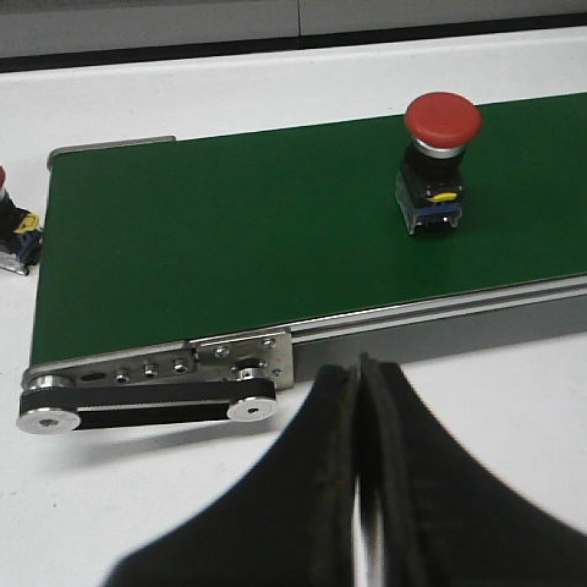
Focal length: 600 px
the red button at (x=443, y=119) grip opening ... 3.7 centimeters
